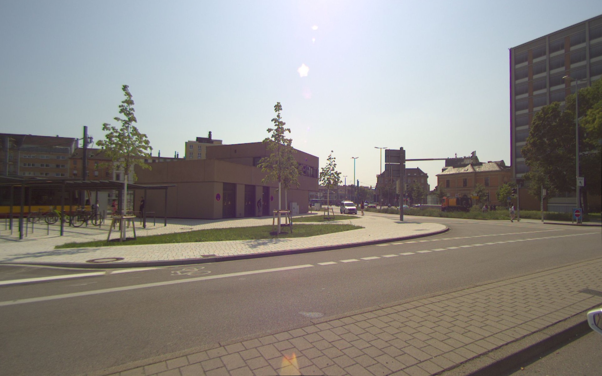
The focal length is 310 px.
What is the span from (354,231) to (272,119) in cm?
619

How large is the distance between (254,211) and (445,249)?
72.5 ft

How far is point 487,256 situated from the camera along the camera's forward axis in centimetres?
769

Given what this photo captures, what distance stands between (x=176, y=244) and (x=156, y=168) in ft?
61.8

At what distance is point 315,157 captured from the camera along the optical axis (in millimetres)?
43437

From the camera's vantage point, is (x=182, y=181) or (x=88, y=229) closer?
(x=88, y=229)

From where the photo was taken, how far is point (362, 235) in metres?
12.0

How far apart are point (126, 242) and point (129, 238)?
718 mm

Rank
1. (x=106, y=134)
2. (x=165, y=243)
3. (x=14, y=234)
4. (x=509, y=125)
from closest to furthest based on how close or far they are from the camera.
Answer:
(x=165, y=243) < (x=106, y=134) < (x=14, y=234) < (x=509, y=125)

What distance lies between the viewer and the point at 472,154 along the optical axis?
29.3m

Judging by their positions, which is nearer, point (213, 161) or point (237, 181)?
point (213, 161)

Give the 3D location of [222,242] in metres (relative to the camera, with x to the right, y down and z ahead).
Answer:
(-2.72, 1.67, 10.34)

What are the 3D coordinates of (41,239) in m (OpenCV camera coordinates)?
(-10.23, 1.83, 12.07)

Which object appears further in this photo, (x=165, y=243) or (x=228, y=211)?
(x=228, y=211)

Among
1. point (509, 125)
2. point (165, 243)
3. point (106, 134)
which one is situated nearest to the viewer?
point (165, 243)

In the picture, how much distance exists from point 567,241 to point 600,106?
145 ft

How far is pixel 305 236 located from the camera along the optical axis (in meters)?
11.9

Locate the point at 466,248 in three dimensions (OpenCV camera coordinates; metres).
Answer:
(4.74, 1.64, 8.95)

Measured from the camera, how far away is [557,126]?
43639 mm

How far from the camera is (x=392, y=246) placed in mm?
9798

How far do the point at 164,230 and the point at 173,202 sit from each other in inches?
393

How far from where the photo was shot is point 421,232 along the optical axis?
13.8 metres

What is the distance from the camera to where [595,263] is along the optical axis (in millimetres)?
6361
